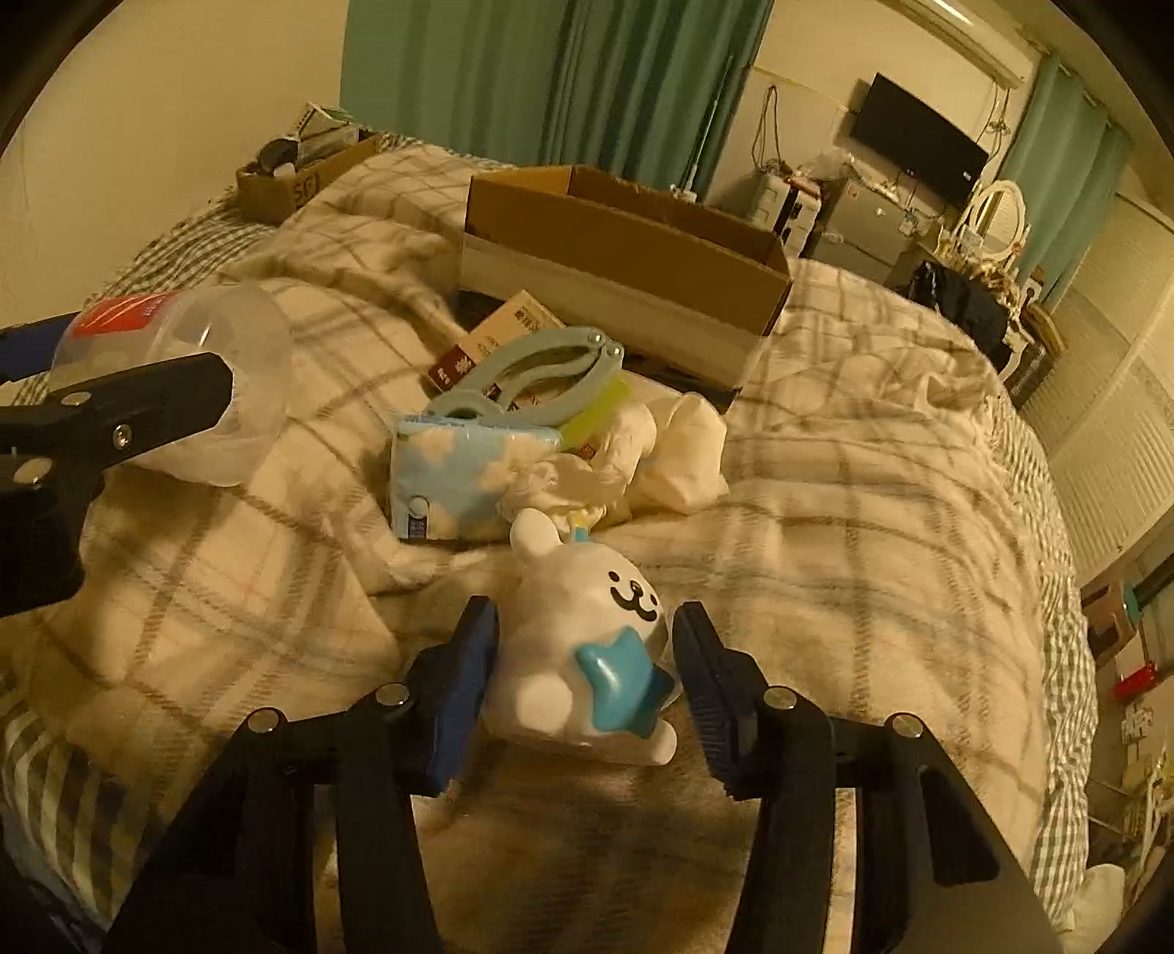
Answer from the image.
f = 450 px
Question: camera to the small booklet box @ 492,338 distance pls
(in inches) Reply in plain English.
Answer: From the lens, the small booklet box @ 492,338 is about 9 in away.

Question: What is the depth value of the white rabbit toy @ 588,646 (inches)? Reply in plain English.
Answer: The white rabbit toy @ 588,646 is at a depth of 4 in.

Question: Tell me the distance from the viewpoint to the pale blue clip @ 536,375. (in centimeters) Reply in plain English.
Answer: The pale blue clip @ 536,375 has a depth from the camera of 22 cm.

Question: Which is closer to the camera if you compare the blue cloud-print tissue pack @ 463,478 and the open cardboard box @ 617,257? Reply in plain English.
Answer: Of the open cardboard box @ 617,257 and the blue cloud-print tissue pack @ 463,478, the one nearer the lens is the blue cloud-print tissue pack.

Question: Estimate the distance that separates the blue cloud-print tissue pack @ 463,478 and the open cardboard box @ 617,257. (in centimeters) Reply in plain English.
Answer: The blue cloud-print tissue pack @ 463,478 and the open cardboard box @ 617,257 sit about 17 cm from each other.

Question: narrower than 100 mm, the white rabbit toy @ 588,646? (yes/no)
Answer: Yes.

